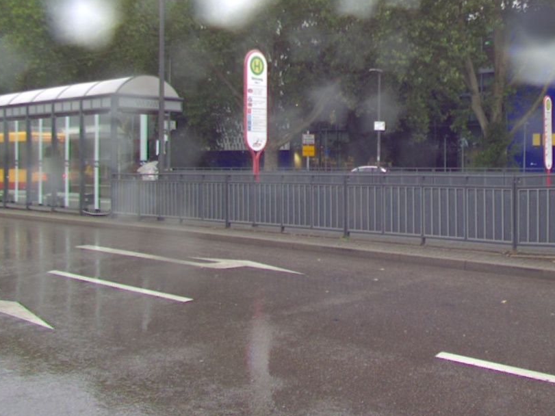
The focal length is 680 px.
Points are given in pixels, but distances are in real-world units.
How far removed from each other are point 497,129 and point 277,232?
84.8 ft

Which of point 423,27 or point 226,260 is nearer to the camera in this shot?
point 226,260

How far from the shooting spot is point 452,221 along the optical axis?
9.00 metres

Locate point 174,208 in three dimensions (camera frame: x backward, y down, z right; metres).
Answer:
(-13.73, -0.01, -1.97)

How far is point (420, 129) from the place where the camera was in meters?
48.7

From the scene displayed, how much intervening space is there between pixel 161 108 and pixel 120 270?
370 centimetres

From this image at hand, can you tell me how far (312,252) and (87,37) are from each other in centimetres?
3900

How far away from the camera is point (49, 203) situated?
17436mm

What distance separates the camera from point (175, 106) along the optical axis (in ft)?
53.5

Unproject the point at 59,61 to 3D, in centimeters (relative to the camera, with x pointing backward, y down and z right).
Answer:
(-6076, -1241, -1865)

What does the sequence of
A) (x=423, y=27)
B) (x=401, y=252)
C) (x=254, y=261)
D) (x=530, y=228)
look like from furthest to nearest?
(x=423, y=27) > (x=254, y=261) > (x=401, y=252) > (x=530, y=228)

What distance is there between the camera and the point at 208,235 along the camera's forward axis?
11940 mm

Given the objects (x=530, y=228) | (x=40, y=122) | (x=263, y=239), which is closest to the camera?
(x=530, y=228)

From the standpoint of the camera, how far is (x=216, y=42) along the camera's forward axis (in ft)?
135

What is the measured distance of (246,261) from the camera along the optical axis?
11930 millimetres

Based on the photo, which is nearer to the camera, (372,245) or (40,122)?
(372,245)

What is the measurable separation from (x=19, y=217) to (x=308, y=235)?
9000mm

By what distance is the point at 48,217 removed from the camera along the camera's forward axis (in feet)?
53.8

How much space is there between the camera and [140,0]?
129 feet

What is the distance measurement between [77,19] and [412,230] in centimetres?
4232

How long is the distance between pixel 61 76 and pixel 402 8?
42.9 meters

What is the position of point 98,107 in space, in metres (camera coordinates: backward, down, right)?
(-15.75, -2.21, -3.98)
